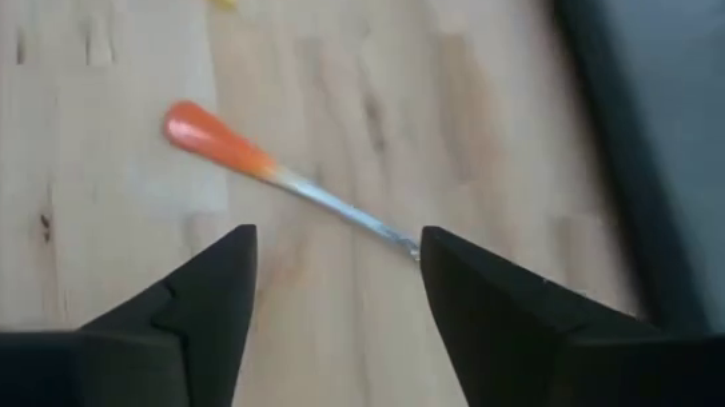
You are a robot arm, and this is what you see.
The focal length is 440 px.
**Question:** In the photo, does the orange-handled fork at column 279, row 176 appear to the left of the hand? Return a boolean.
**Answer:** True

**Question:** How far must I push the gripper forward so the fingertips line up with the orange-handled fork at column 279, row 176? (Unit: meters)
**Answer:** 0.091

